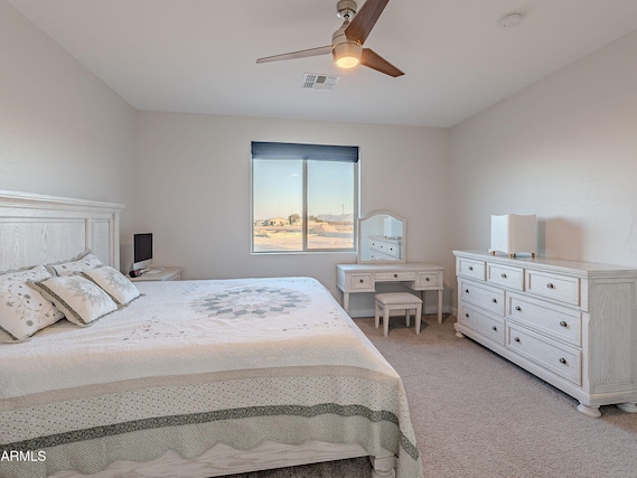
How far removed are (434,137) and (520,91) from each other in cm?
136

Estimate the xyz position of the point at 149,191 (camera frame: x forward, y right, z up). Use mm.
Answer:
(3976, -2096, 585)

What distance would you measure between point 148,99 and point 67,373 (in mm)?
3144

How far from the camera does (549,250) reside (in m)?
2.96

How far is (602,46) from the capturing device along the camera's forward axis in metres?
2.43

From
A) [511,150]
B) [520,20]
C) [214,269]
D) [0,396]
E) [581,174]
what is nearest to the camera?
[0,396]

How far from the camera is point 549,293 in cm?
243

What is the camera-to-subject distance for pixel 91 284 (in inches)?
80.8

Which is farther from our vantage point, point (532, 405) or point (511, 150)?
point (511, 150)

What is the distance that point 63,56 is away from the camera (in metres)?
2.56

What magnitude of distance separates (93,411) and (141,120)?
3.56 m

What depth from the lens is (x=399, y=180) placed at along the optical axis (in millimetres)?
4493

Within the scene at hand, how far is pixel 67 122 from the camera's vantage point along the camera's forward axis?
263 cm

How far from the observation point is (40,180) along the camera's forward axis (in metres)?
2.35

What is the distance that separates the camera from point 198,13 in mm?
2116

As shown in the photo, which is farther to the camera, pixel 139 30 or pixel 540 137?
pixel 540 137

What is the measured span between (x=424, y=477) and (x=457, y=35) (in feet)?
9.33

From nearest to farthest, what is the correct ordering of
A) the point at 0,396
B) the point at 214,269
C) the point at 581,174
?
the point at 0,396 < the point at 581,174 < the point at 214,269

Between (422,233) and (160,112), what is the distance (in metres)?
3.81

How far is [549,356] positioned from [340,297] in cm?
243

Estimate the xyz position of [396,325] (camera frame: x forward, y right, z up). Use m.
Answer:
(4.04, 1.00, -1.10)

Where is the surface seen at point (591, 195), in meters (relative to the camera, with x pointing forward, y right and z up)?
(2.56, 2.23, 0.36)

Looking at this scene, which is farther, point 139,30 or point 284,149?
point 284,149
